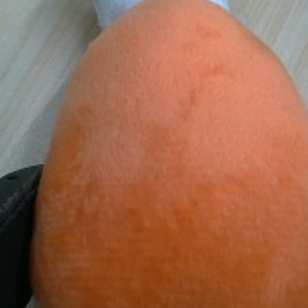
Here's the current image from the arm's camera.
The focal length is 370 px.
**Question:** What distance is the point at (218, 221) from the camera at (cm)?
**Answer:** 6.4cm

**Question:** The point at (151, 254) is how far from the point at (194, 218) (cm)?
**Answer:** 1.0cm

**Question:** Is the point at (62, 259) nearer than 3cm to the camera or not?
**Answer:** No

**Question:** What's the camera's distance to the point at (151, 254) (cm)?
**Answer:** 6.4cm

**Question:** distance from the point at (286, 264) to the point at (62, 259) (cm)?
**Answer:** 4.1cm

